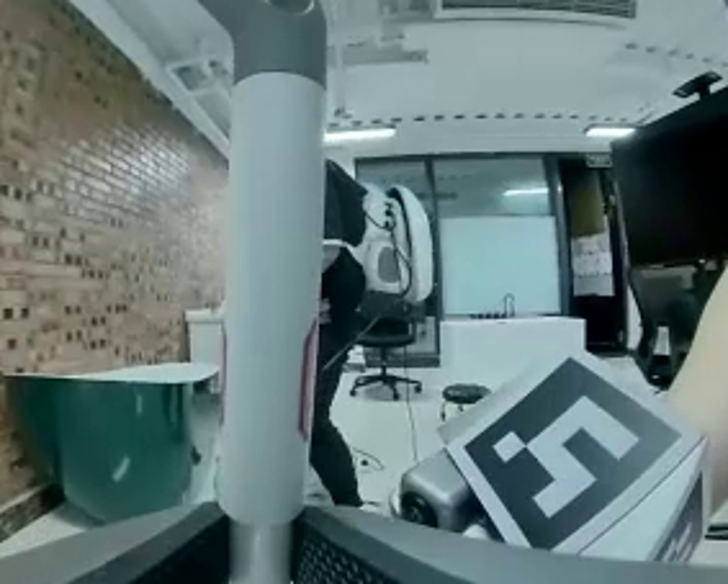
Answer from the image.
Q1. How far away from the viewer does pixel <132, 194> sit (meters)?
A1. about 1.946 meters

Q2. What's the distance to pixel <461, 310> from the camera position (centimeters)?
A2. about 488.3 centimeters

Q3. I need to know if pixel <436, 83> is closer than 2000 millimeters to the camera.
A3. nope

